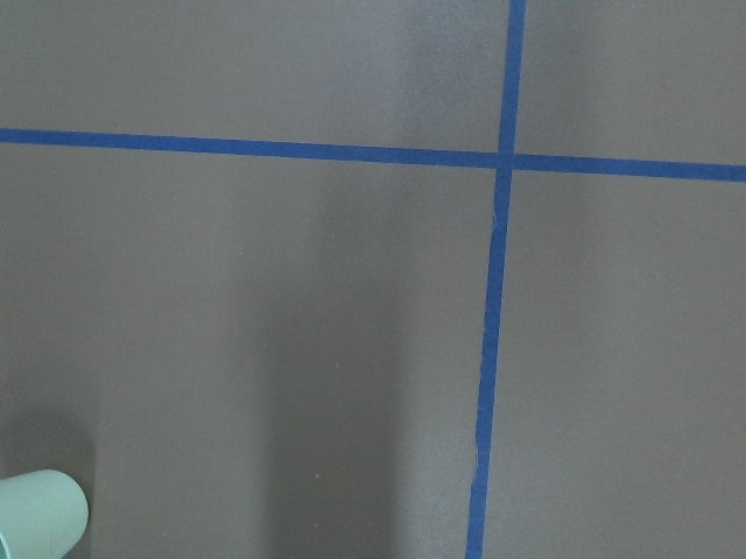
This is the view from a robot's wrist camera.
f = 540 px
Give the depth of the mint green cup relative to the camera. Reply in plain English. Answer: The estimated depth of the mint green cup from the camera is 32.0cm.
